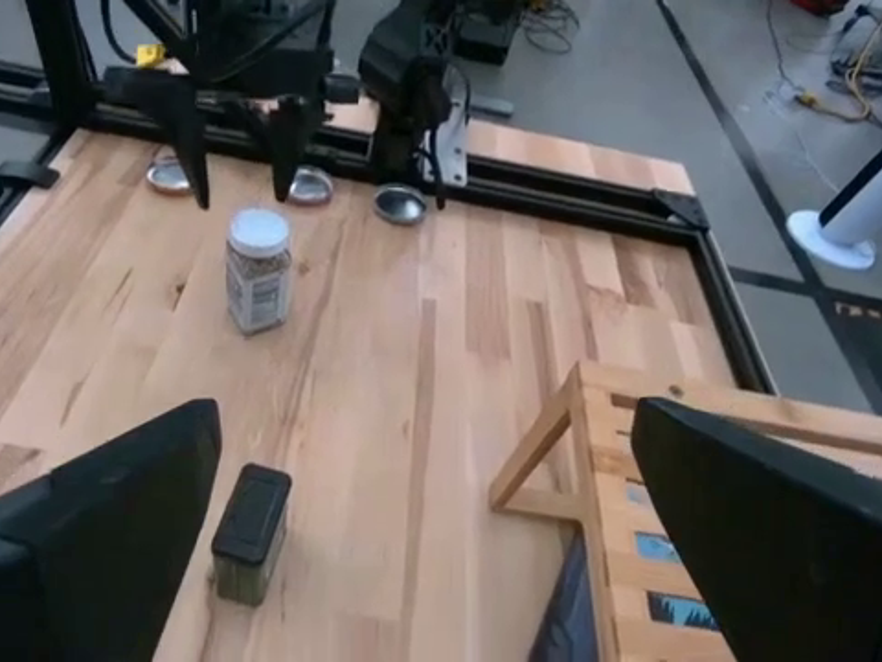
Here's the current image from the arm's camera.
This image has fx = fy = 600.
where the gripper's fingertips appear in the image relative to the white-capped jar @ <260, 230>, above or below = below
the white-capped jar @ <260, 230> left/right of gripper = left
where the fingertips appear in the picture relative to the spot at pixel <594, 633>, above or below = above
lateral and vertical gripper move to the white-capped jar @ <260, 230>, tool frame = left: 9.4 cm and down: 3.5 cm
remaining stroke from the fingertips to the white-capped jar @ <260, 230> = 35.6 cm
